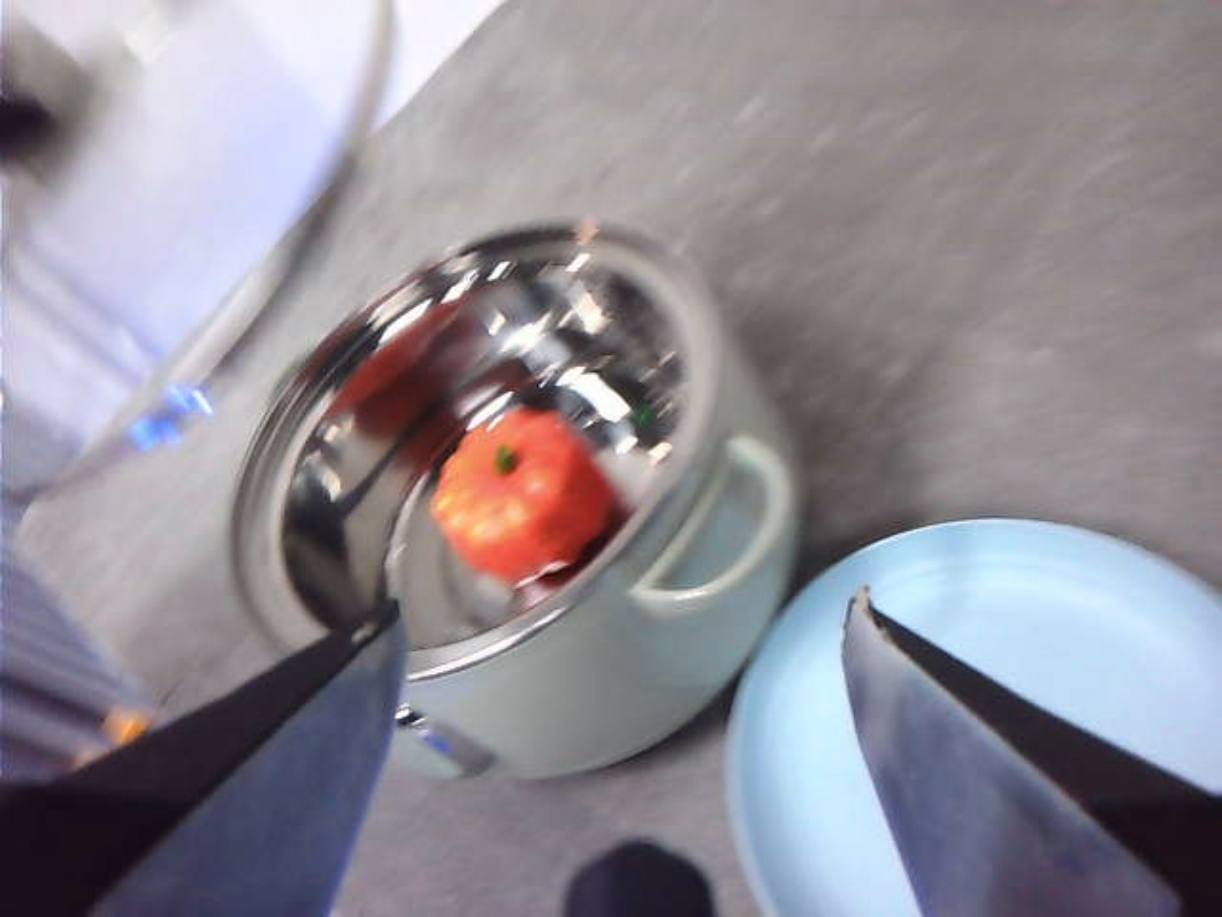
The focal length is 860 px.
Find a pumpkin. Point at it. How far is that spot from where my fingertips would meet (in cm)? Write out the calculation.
Where the fingertips would meet: at (625, 621), depth ≈ 13.4 cm
Pumpkin: at (520, 493), depth ≈ 37.0 cm
Forward = object depth − fingertip depth = 37.0 − 13.4 = 23.6 cm
Right of the fingertips ≈ -4.6 cm
Down from the fingertips ≈ -0.9 cm
Straight-line distance = √(forward² + right² + down²) = √(23.6² + (-4.6)² + (-0.9)²) = 24.1 cm
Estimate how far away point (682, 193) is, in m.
0.61
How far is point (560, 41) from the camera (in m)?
0.83
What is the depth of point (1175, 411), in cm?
37.8
